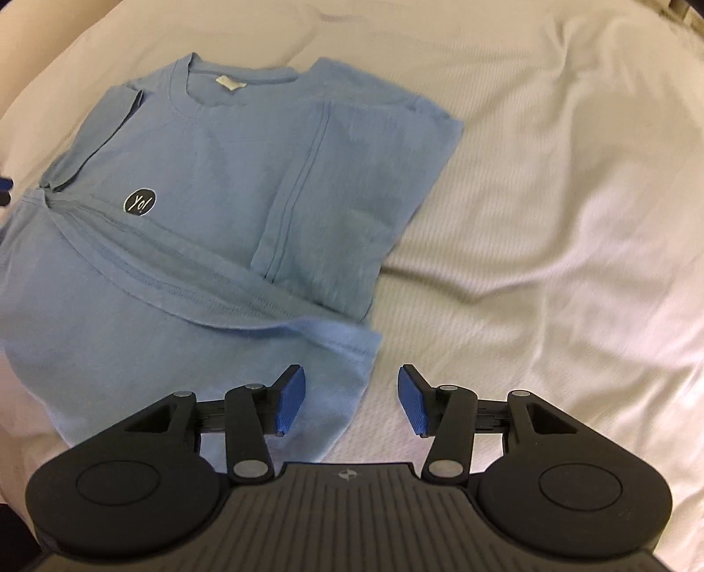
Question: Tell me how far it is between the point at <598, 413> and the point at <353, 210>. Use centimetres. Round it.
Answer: Roughly 22 centimetres.

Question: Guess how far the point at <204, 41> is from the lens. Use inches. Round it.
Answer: Roughly 12 inches.

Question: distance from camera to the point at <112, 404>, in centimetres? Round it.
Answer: Roughly 17 centimetres.

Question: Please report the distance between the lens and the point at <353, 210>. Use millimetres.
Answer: Roughly 213 millimetres.

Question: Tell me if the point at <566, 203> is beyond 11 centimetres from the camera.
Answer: Yep.

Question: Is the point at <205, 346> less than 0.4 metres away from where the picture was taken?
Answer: Yep.

